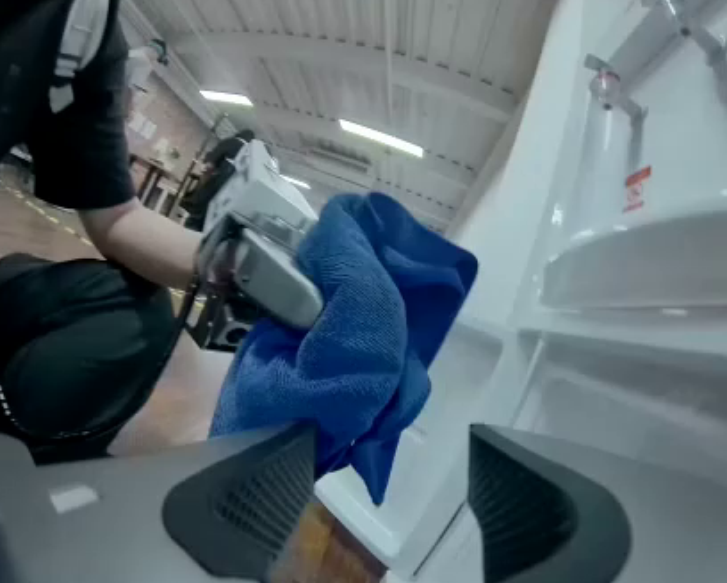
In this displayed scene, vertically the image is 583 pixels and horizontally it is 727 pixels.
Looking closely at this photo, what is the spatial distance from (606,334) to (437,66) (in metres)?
2.94

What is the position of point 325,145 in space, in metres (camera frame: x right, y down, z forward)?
(-0.639, -2.291, 4.011)

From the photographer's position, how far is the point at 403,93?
8.334 feet

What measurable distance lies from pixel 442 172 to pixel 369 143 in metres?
1.10

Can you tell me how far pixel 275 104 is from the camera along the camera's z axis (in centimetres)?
341.1

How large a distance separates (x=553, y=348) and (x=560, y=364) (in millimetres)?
18

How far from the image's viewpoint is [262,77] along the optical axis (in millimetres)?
2951

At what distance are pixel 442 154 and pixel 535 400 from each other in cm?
365.0

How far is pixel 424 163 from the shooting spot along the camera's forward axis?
352.0 centimetres

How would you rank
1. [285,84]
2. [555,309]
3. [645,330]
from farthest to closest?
[285,84]
[555,309]
[645,330]

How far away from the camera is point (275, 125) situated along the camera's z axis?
3835 mm

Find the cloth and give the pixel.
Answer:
(346, 328)

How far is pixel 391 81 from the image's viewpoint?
7.885 ft

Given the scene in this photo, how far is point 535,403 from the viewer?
0.763 feet

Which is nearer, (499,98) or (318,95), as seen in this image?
(499,98)

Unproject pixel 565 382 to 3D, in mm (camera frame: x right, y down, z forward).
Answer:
(192, 88, 210)

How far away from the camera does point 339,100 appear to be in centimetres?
298.6

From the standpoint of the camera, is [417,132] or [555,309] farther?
[417,132]
